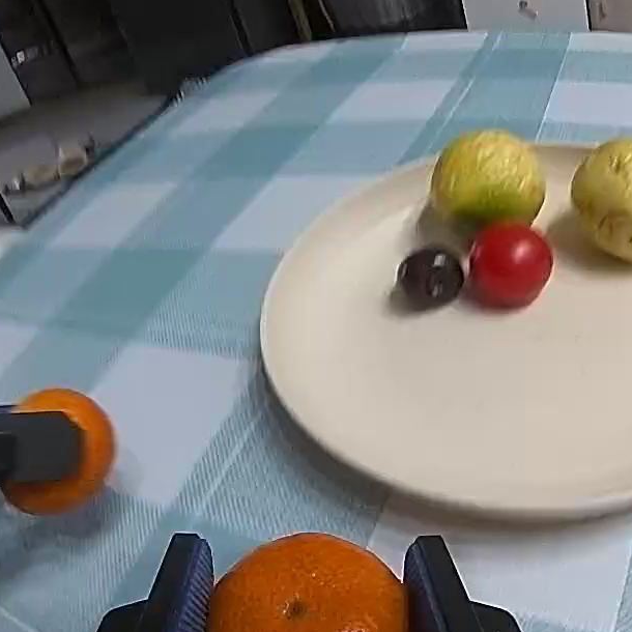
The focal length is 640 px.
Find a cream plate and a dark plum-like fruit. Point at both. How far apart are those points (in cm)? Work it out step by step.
Cream plate: at (584, 401), depth: about 19.7 cm
Dark plum-like fruit: at (434, 276), depth: about 23.3 cm
Offset across the image: about 6.4 cm
Depth offset = 23.3 - 19.7 = 3.6 cm
Total distance = sqrt(offset across the image^2 + depth offset^2) = sqrt(6.4^2 + 3.6^2) = 7.3 cm
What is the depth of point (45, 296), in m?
0.36
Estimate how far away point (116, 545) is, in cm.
21.5
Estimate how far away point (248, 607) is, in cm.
10.5
